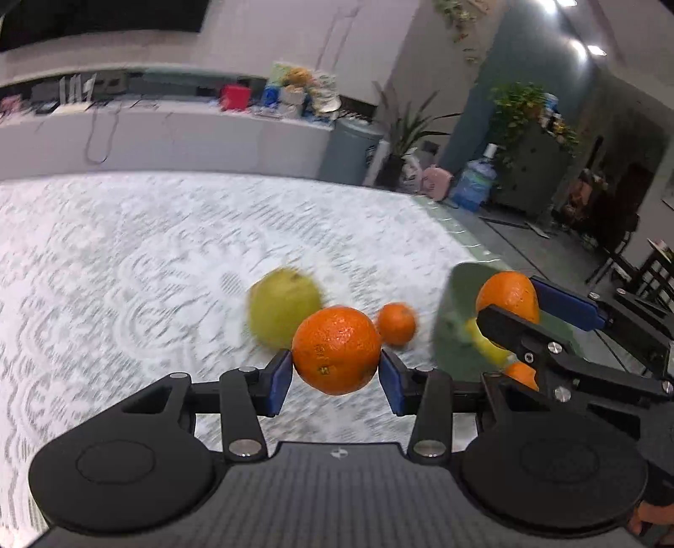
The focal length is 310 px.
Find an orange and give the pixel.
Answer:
(337, 350)

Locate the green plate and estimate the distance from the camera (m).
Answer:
(453, 312), 0.245 m

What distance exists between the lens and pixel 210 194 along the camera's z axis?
43.4 cm

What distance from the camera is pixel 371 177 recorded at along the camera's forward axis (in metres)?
1.883

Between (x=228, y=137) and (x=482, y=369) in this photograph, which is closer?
(x=482, y=369)

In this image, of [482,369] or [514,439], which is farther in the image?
[482,369]

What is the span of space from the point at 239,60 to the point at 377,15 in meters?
0.868

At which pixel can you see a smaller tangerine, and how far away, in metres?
(396, 323), 0.296 metres

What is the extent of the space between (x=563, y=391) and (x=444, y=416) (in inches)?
2.47

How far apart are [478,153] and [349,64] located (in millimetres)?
1464

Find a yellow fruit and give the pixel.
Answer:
(489, 344)

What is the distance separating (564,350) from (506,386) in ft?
0.163

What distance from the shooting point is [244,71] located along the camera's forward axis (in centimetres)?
135.6

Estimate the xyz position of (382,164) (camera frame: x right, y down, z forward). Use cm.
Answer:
(27.9, -73.7, 188.1)

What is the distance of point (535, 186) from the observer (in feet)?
8.707

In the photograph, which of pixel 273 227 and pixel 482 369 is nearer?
pixel 482 369

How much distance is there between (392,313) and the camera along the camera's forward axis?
0.990 feet

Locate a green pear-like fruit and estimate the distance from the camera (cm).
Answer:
(282, 306), 22.8 cm

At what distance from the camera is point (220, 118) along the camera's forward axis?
1261 millimetres

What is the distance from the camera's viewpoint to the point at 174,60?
1131mm

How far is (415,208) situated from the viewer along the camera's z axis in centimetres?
65.6

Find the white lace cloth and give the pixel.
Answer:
[127,261]

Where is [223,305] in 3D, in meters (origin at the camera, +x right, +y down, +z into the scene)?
(-0.108, 0.023, 0.282)
